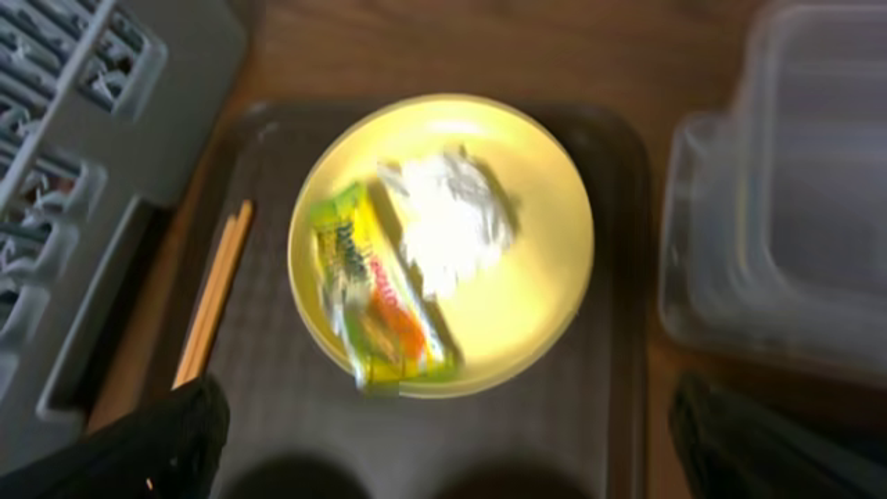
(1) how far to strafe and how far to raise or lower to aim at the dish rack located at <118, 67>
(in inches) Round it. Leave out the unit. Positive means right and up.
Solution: (-8, 2)
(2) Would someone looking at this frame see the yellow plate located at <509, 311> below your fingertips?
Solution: no
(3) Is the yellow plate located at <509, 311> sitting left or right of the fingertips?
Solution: right
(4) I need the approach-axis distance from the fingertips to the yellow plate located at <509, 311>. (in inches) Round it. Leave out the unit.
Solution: 6
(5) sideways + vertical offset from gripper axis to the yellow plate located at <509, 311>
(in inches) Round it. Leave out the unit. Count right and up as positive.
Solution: (2, -3)
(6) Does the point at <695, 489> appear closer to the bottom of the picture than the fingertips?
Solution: yes
